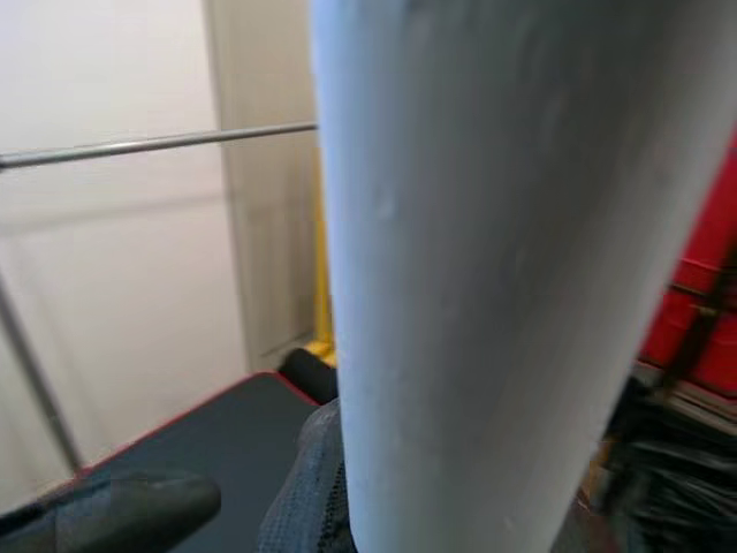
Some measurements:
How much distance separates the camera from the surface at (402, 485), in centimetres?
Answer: 8.2 centimetres
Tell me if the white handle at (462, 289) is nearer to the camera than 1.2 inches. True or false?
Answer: false
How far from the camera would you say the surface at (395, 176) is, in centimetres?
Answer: 6.3 centimetres
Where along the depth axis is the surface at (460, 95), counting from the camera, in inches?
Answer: 2.2 inches
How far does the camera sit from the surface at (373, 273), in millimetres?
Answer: 70 millimetres
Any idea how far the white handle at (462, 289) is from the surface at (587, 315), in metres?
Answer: 0.018 metres
